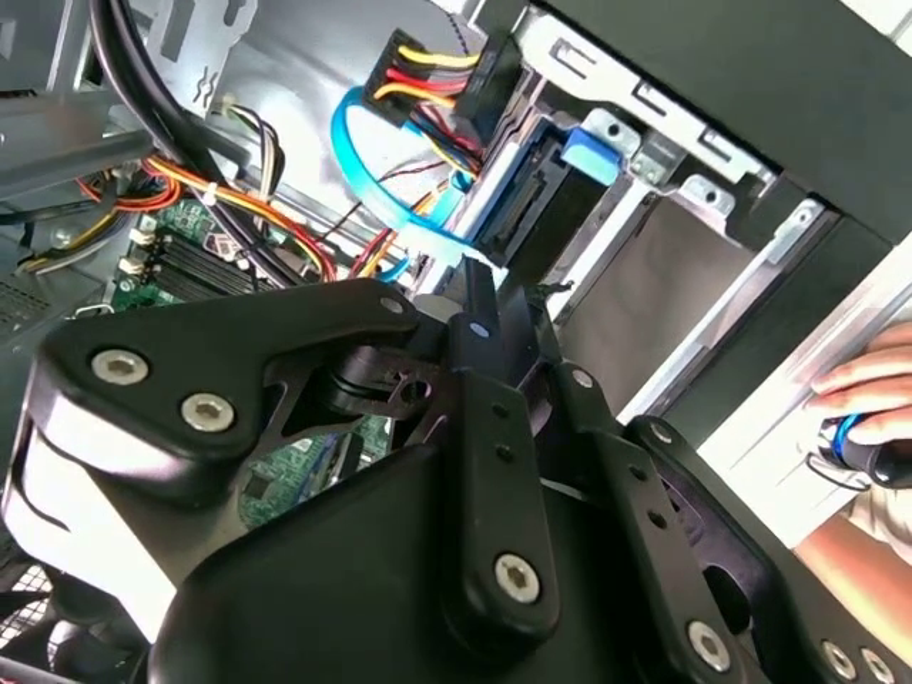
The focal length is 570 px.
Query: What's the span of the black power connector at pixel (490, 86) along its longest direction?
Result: around 2.4 centimeters
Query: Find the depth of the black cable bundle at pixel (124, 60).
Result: around 18.6 centimeters
